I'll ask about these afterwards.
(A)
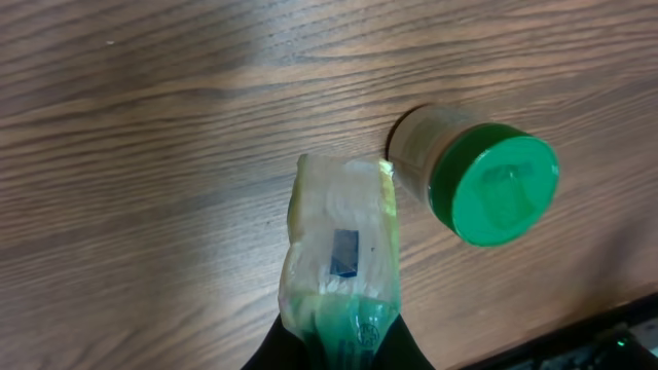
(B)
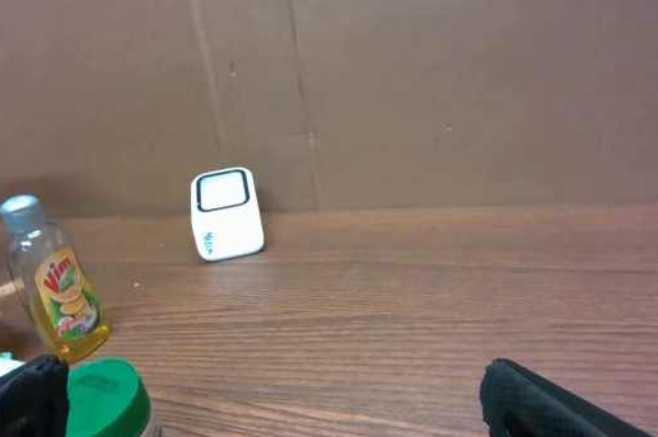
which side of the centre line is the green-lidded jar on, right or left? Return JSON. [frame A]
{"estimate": "right"}
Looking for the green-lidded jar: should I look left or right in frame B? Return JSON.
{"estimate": "left"}
